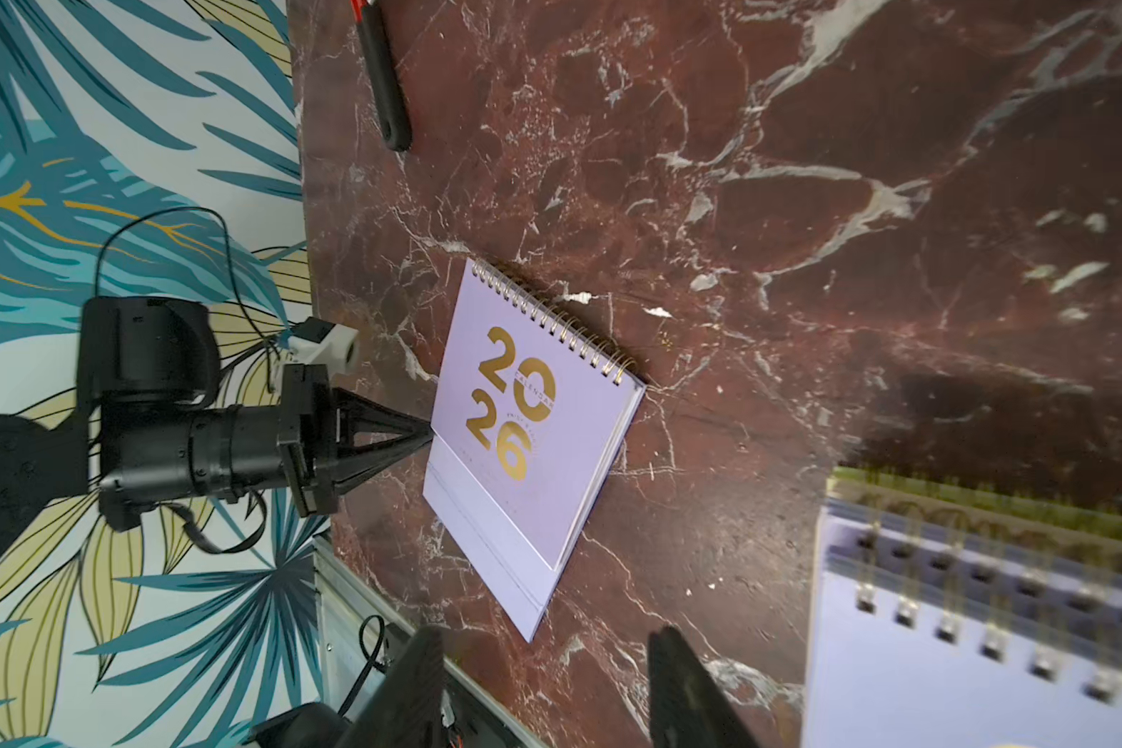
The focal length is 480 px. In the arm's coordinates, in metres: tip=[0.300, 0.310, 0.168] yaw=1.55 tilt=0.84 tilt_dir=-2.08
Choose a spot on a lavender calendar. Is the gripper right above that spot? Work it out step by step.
Lavender calendar: pixel (538, 391)
Spot straight below the gripper: (805, 477)
Gap right in the image ~ -0.151 m
Gap up in the image ~ 0.021 m
Image right, in the arm's axes = (cos(yaw), sin(yaw)) = (cos(1.55), sin(1.55)) = (0.021, 1.000)
Image up, in the arm's axes = (-sin(yaw), cos(yaw)) = (-1.000, 0.021)
Move = gap right * image right + gap up * image up = -0.151 * (0.021, 1.000) + 0.021 * (-1.000, 0.021) = (-0.024, -0.151) m
Goal = tip + move = (0.300, 0.310) + (-0.024, -0.151) = (0.276, 0.159) m
Length of the move = sqrt((-0.024)**2 + (-0.151)**2) = 0.153 m
Lined up (within 0.02 m)? 0.153 >= 0.02, so no
